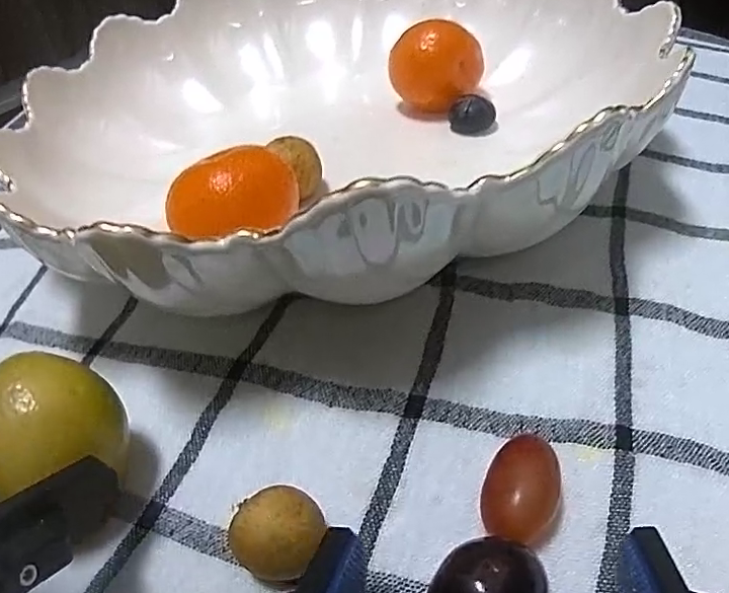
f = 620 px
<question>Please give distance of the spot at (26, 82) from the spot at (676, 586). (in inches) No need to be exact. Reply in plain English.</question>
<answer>The distance from the spot at (26, 82) to the spot at (676, 586) is 12 in.</answer>
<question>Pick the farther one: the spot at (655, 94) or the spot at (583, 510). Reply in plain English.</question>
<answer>Measured from the camera, the farther of the spot at (655, 94) and the spot at (583, 510) is the spot at (655, 94).</answer>
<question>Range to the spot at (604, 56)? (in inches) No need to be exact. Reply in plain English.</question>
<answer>In camera coordinates, the spot at (604, 56) has a depth of 10 in.</answer>
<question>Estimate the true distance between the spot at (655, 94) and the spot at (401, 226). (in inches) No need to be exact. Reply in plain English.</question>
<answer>From the spot at (655, 94) to the spot at (401, 226) it is 4 in.</answer>
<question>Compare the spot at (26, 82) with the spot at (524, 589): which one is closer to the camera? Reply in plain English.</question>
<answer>The nearer to the camera, of the spot at (26, 82) and the spot at (524, 589), is the spot at (524, 589).</answer>
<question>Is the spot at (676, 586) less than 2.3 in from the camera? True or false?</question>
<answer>False.</answer>
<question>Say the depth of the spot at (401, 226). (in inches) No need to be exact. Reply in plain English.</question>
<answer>The spot at (401, 226) appears at a camera distance of 6 in.</answer>
